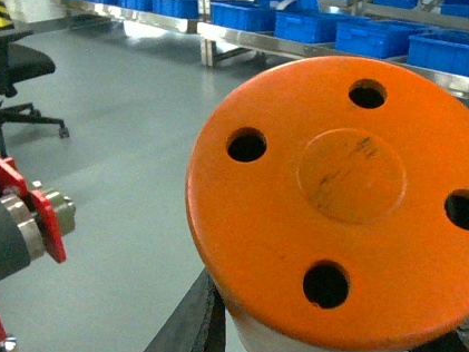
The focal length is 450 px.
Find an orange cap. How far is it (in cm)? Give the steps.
Pixel: (350, 214)
Edge pixels: (352, 58), (352, 350)
Size in the image = 350 - 58 = 292 px
True size ≈ 4.4 cm
Distance from the camera = focal length * true size / size in the image = 450 * 4.4 / 292 = 6.8 cm
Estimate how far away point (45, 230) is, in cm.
53.0
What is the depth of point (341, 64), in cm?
7.1
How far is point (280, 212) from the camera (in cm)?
6.2
